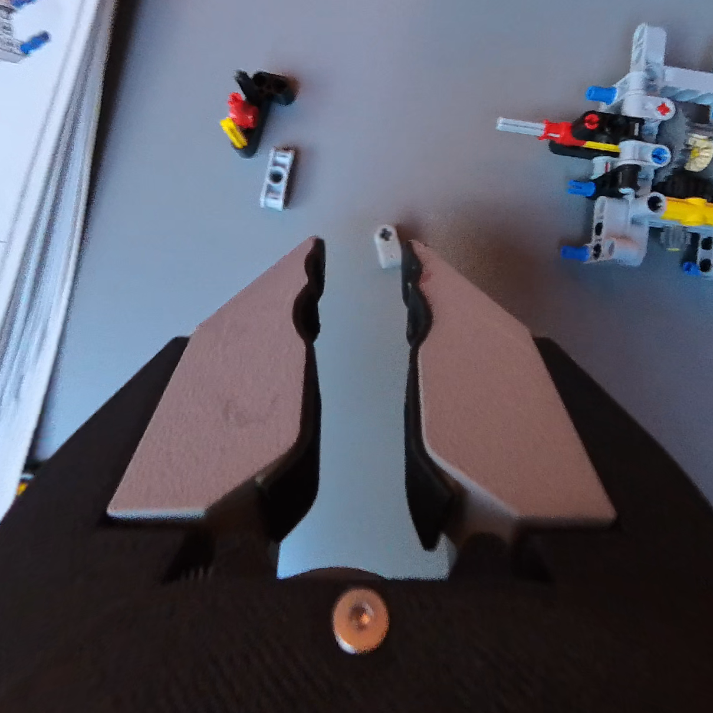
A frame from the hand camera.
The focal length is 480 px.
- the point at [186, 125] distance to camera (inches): 6.7
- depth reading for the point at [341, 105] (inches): 6.7
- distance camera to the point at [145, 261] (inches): 6.9
